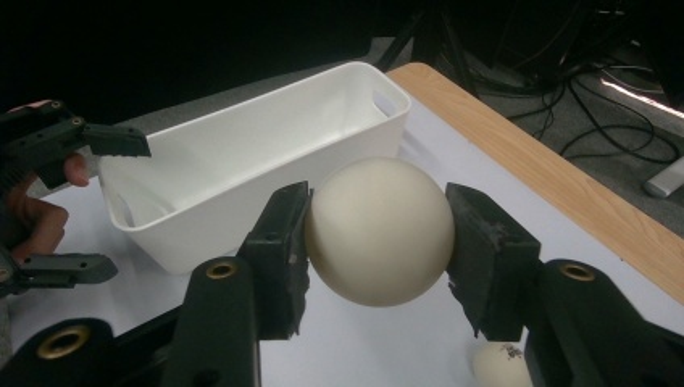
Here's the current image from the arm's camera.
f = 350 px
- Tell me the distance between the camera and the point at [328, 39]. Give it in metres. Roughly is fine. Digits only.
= 1.3
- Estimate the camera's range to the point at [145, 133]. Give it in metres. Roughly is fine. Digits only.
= 1.3
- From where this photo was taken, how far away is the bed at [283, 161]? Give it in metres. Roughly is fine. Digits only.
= not visible
